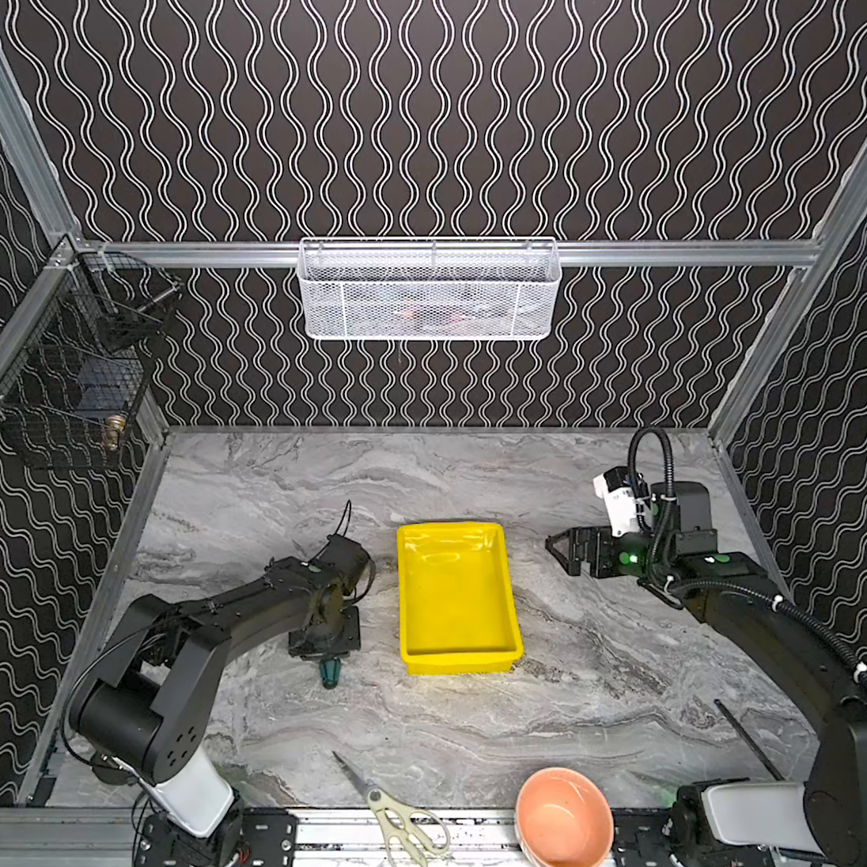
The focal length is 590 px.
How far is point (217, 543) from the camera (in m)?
1.053
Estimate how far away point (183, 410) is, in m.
1.224
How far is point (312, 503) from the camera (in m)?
1.116
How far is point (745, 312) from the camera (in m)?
1.054
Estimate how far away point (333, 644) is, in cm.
81.9
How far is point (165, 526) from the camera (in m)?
1.077
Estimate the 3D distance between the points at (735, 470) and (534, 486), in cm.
44.4
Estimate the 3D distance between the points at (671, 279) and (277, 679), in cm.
92.6
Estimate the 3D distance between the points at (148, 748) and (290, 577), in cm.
24.0
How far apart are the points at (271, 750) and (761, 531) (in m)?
0.964
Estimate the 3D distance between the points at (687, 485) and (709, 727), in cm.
39.8
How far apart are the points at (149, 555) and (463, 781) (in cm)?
64.2
